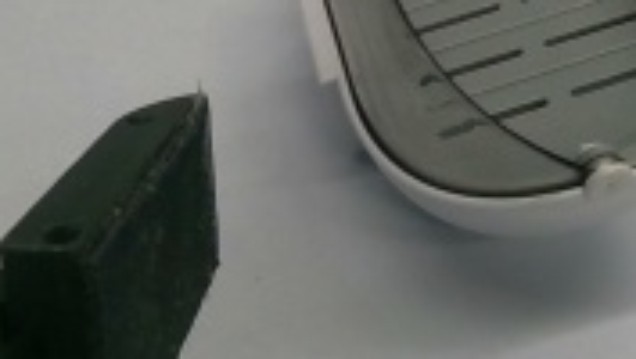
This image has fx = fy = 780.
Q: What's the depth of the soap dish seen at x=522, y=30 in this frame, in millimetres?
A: ~188 millimetres
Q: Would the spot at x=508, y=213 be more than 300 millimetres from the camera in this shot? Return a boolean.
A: false
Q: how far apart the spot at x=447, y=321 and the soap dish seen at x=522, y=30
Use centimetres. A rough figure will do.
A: ~7 centimetres
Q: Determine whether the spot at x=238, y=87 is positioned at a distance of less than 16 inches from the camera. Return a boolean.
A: true
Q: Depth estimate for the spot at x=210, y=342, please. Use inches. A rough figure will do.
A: ~7 inches
